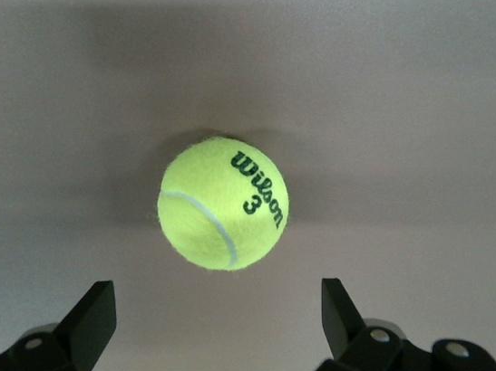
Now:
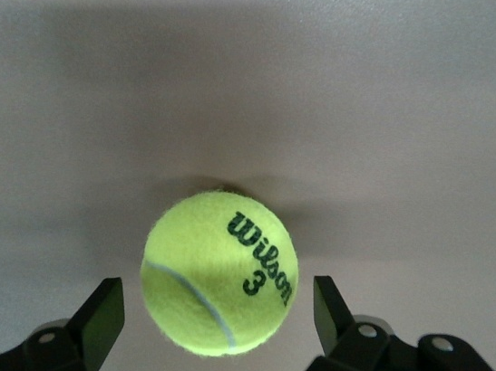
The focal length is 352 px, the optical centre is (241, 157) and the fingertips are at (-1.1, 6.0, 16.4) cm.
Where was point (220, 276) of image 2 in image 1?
[225, 198]
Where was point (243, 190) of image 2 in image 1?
[244, 140]
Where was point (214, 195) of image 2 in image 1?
[219, 138]
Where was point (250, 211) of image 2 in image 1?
[249, 151]
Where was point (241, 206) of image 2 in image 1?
[242, 147]
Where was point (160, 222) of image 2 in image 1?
[174, 161]
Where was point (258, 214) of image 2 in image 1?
[256, 154]
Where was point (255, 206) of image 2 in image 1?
[253, 149]
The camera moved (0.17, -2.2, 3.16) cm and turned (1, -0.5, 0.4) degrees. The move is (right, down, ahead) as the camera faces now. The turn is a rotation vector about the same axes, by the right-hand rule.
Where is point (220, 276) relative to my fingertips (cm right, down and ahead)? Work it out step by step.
In image 1: (225, 198)
Lens distortion: small
Corrected for the turn = (225, 198) rotated by (-1, 0.5, -0.4) degrees = (228, 204)
Disparity in y = 204 - 276 = -72 px
Pixels from centre = 204 - 157 = 47 px
Depth = (focal length * move down - pixels from centre * move ahead) / disparity = (352 * (-2.2) - 47 * 3.16) / (-72) = (-774.4 - 148.52) / (-72) = -922.92 / (-72) = 12.8 cm
Right of the camera = (x - centre x) * depth / focal length = (220 - 241) * 12.8 / 352 = -0.8 cm
Down from the camera = (y - centre y) * depth / focal length = (276 - 157) * 12.8 / 352 = 4.3 cm
Offset = (right, down, depth) - fingertips = (-0.8, 4.3, 12.8) - (-1.1, 6.0, 16.4) = (0.3, -1.7, -3.6) cm
Between the fingers? no
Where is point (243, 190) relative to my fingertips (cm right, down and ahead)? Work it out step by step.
In image 1: (244, 140)
Lens distortion: small
Corrected for the turn = (244, 140) rotated by (-1, 0.5, -0.4) degrees = (247, 146)
Disparity in y = 146 - 190 = -44 px
Pixels from centre = 146 - 157 = -11 px
Depth = (focal length * move down - pixels from centre * move ahead) / disparity = (352 * (-2.2) - (-11) * 3.16) / (-44) = (-774.4 - (-34.76)) / (-44) = -739.64 / (-44) = 16.8 cm
Right of the camera = (x - centre x) * depth / focal length = (243 - 241) * 16.8 / 352 = 0.1 cm
Down from the camera = (y - centre y) * depth / focal length = (190 - 157) * 16.8 / 352 = 1.6 cm
Offset = (right, down, depth) - fingertips = (0.1, 1.6, 16.8) - (-1.1, 6.0, 16.4) = (1.2, -4.4, 0.4) cm
Between the fingers? no
